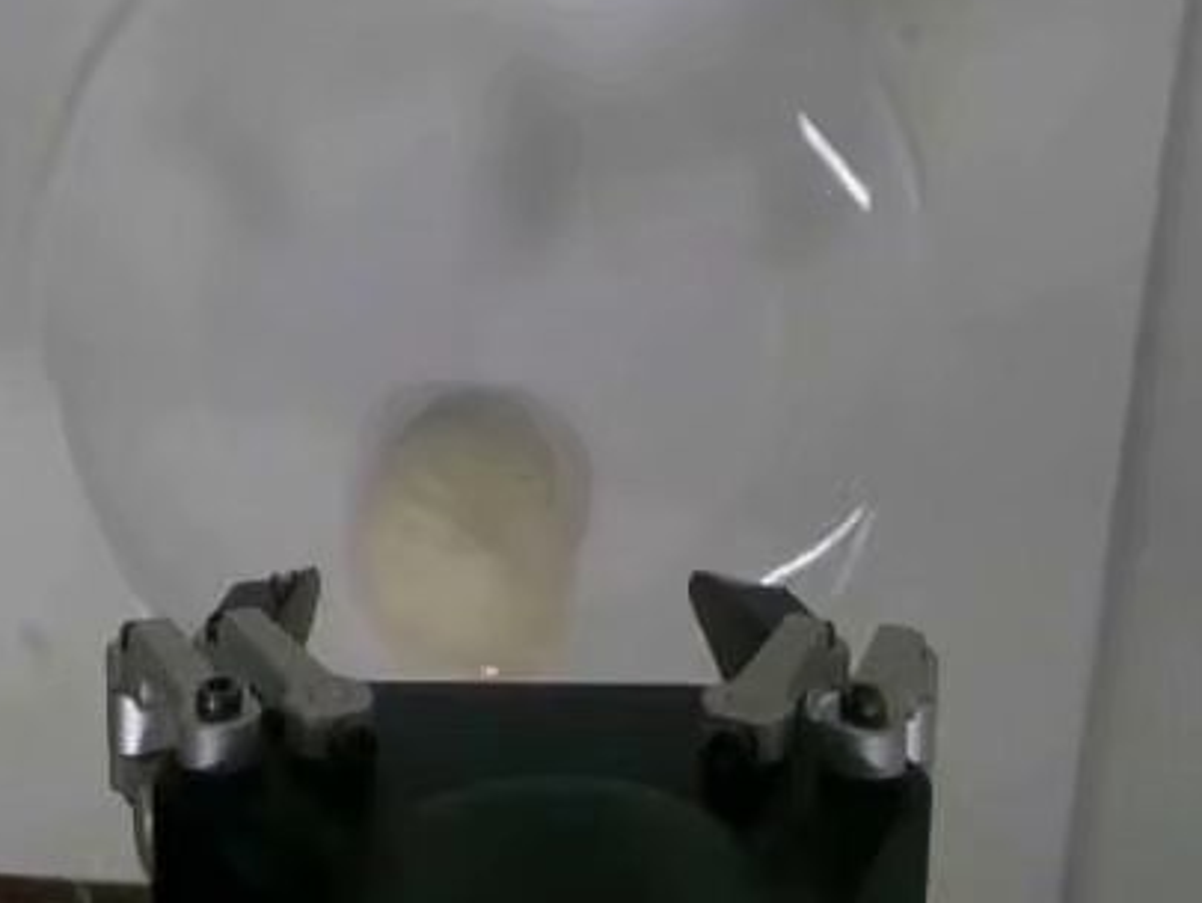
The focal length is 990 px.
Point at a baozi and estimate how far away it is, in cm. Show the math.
Position in the image: (467, 524)
Edges: (354, 533), (577, 533)
Size in pixels = 577 - 354 = 223 px
True size: about 8.0 cm
Distance from the camera = focal length * true size / size in pixels = 990 * 8.0 / 223 = 35.5 cm
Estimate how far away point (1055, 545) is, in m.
0.389
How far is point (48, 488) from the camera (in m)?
0.335
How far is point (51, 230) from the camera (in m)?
0.323
